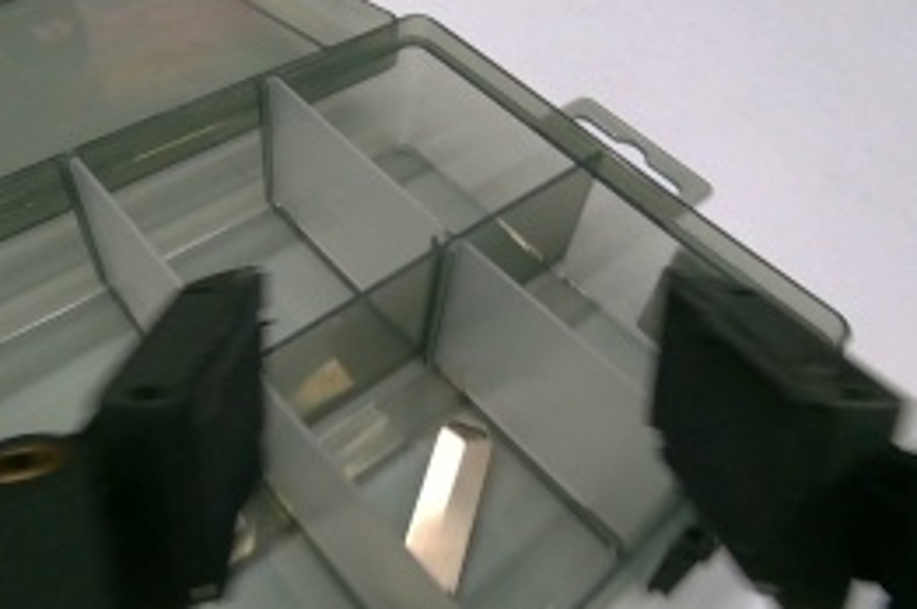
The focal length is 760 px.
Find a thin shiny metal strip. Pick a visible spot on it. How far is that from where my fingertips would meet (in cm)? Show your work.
Where the fingertips would meet: pixel (474, 376), depth ≈ 11.4 cm
Thin shiny metal strip: pixel (439, 540), depth ≈ 15.3 cm
Forward = object depth − fingertip depth = 15.3 − 11.4 = 3.9 cm
Right of the fingertips ≈ -0.4 cm
Down from the fingertips ≈ 3.6 cm
Total distance = √(forward² + right² + down²) = √(3.9² + (-0.4)² + 3.6²) = 5.3 cm
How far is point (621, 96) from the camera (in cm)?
25.5
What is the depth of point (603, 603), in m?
0.111
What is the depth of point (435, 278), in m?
0.154
